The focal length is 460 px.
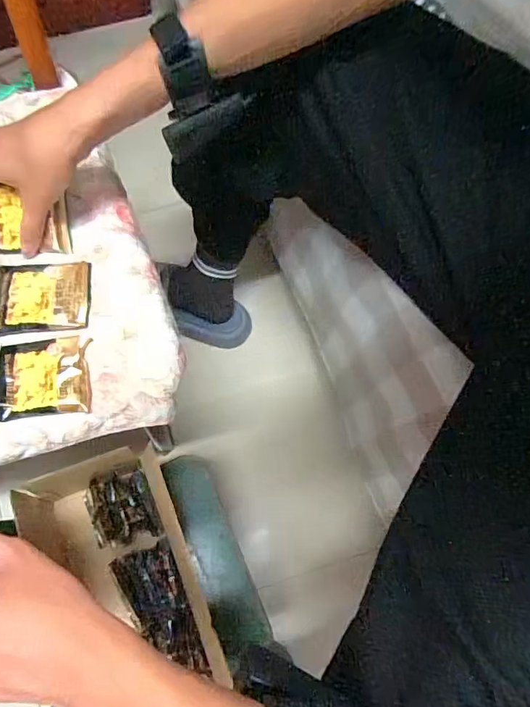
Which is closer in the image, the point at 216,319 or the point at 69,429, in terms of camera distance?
the point at 69,429

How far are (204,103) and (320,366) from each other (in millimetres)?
622

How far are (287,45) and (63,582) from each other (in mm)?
418

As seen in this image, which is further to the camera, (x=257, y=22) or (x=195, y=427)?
(x=195, y=427)

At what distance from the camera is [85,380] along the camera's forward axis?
0.402 metres

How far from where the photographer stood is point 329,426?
92.5cm

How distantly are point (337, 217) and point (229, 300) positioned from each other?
0.414m

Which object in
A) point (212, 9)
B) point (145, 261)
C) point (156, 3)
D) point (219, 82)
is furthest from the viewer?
point (156, 3)

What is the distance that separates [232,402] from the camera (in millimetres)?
908

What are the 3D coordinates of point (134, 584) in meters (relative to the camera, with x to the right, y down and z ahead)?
(-0.146, 0.261, 0.468)

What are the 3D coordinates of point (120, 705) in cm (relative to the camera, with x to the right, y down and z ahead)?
(-7.3, 18.1, 20.5)

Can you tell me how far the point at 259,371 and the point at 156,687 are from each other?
2.431ft

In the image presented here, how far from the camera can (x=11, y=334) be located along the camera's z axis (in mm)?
418

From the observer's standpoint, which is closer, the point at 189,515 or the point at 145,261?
the point at 145,261

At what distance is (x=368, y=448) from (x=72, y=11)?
1.300 m

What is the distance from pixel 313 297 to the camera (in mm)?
817

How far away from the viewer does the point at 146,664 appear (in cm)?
21.9

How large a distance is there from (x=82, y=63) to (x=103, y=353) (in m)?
1.065

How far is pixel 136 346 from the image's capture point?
436 millimetres

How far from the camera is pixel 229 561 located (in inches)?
22.41

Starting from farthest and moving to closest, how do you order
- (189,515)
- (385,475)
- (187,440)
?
1. (187,440)
2. (385,475)
3. (189,515)

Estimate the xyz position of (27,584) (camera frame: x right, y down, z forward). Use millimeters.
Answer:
(-136, 134, 231)

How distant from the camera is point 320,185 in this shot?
0.514 meters
